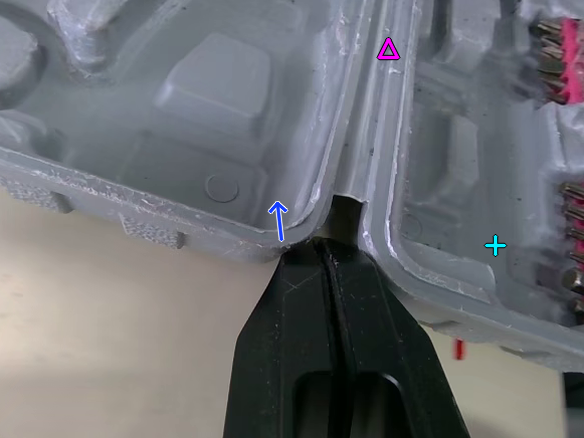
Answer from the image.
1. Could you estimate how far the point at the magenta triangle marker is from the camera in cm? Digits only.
11.5
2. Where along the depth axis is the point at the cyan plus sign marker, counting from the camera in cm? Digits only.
11.2
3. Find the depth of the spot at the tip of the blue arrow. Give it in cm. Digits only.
9.4
